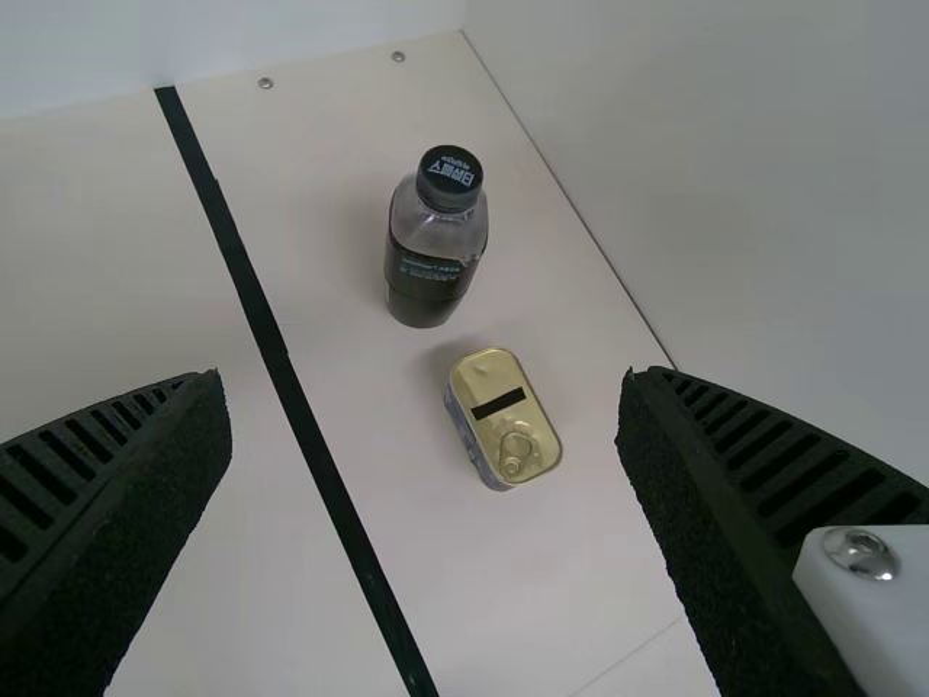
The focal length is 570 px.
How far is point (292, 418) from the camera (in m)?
0.429
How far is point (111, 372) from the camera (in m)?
0.417
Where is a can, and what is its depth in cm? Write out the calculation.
Position in the image: (511, 442)
Edges: (466, 356), (530, 480)
Apparent size = sqrt((530 - 466)^2 + (480 - 356)^2) = 140 px
True size ≈ 10.0 cm
Distance = focal length * true size / apparent size = 570 * 10.0 / 140 = 40.7 cm
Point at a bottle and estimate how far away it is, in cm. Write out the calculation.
Position in the image: (437, 231)
Edges: (387, 231), (487, 241)
Apparent size = sqrt((487 - 387)^2 + (241 - 231)^2) = 100 px
True size ≈ 6.6 cm
Distance = focal length * true size / apparent size = 570 * 6.6 / 100 = 37.6 cm
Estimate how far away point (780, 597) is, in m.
0.061
